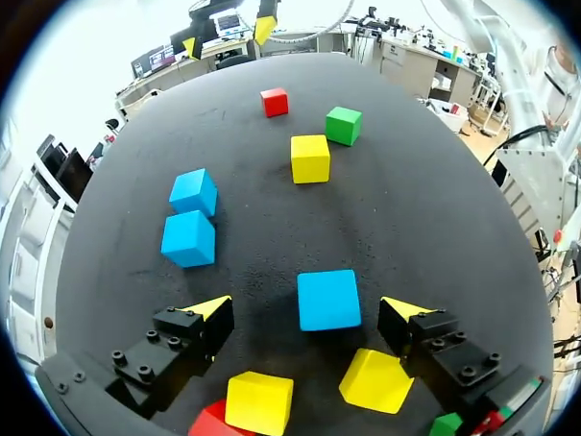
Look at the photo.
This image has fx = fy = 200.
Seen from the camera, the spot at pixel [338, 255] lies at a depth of 5.4 inches.
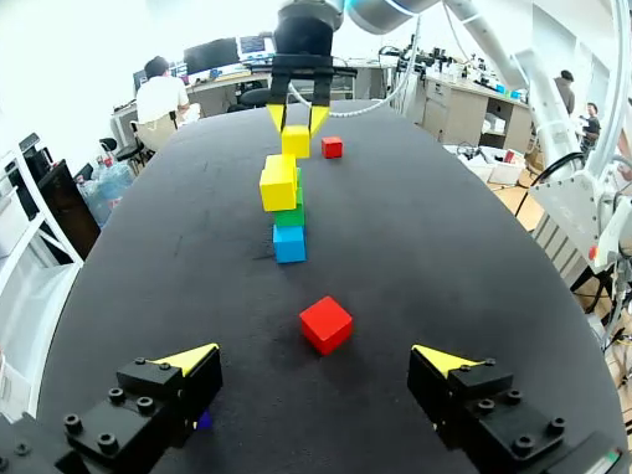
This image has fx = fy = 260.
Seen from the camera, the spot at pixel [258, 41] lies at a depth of 86.2 inches.
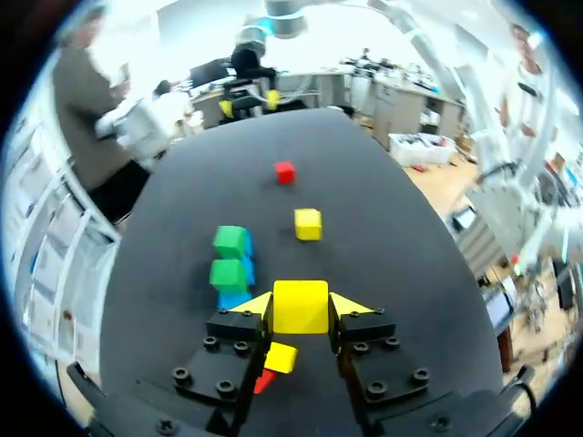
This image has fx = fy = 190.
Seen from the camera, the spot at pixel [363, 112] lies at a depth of 81.8 inches.
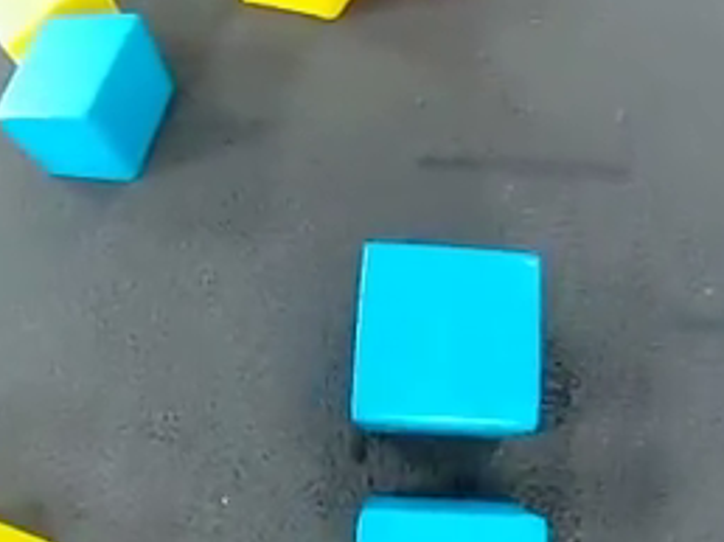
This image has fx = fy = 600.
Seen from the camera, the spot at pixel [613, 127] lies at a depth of 5.5 inches.
